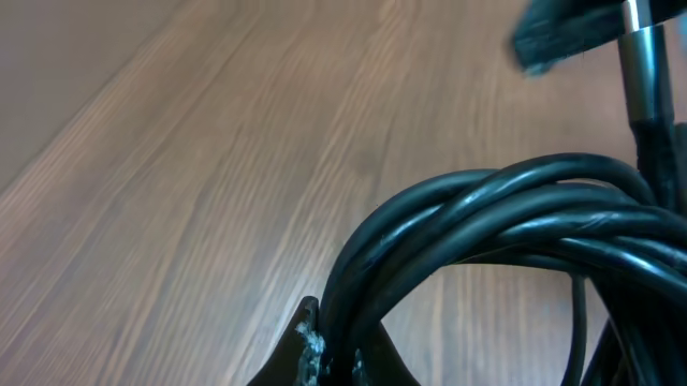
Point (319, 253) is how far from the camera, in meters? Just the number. 0.355
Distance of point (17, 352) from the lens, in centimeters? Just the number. 32.7
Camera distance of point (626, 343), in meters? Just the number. 0.083
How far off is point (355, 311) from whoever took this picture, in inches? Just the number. 3.1
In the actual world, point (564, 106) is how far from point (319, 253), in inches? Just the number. 13.9
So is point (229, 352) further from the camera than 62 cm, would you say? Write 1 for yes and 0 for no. 0
